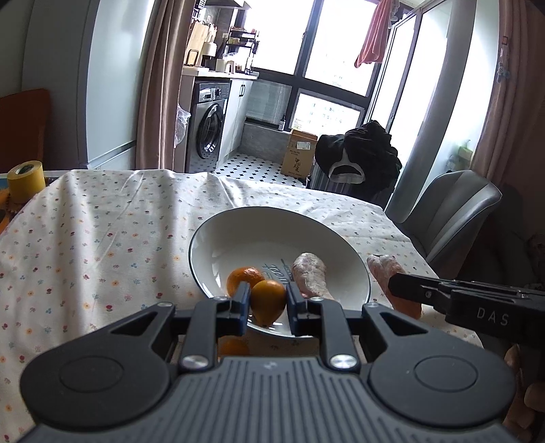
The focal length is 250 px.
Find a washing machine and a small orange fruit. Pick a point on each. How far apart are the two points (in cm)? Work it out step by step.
Washing machine: pixel (208, 103), depth ≈ 159.6 cm
Small orange fruit: pixel (247, 273), depth ≈ 24.0 cm
Gap across the image ≈ 99.5 cm
Depth gap = 159.6 - 24.0 = 135.6 cm
Distance = sqrt(gap across the image^2 + depth gap^2) = sqrt(99.5^2 + 135.6^2) = 168.2 cm
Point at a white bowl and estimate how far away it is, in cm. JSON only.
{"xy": [265, 239], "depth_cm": 33.9}
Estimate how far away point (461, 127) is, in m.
0.959
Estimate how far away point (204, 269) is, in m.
0.254
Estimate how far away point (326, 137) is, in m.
1.195
